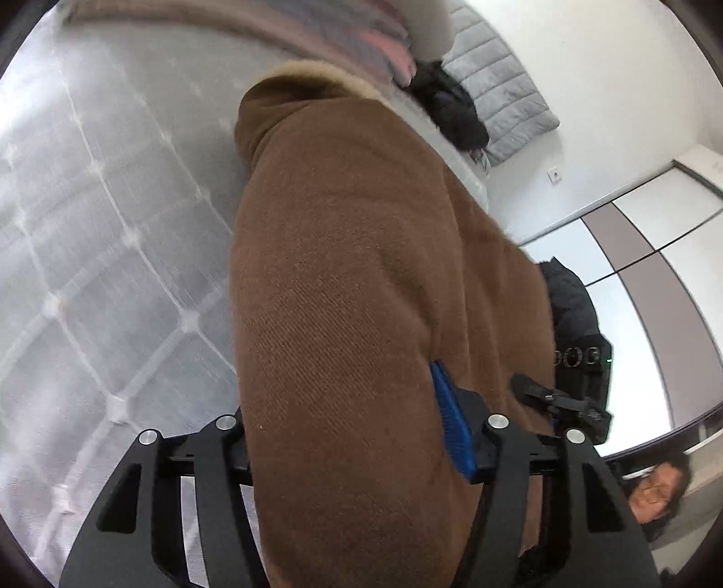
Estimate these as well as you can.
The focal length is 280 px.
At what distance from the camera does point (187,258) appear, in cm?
approx. 15.7 cm
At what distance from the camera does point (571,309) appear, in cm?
approx. 45.7 cm
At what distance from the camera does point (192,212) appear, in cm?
approx. 16.7 cm
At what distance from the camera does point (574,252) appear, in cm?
approx. 139.5 cm
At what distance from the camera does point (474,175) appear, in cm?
approx. 107.5 cm
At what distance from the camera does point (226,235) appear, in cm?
approx. 18.3 cm
